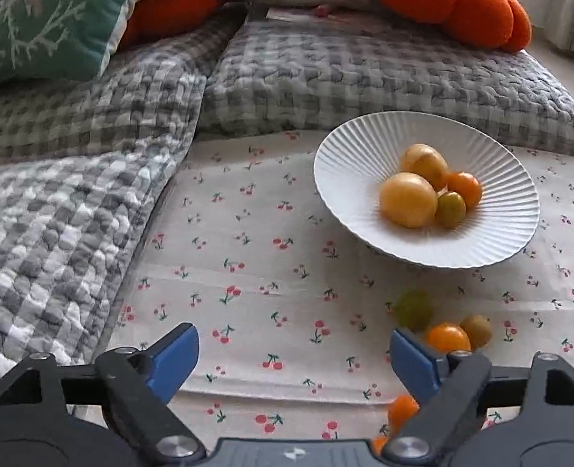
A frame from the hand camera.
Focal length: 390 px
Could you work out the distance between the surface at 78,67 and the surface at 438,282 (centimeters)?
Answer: 44.5cm.
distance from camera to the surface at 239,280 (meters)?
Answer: 0.310m.
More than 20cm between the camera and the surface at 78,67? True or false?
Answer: True.
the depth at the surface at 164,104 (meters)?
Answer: 0.398m.
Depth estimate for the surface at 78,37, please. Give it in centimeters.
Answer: 37.6cm.
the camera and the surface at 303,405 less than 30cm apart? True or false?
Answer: True.
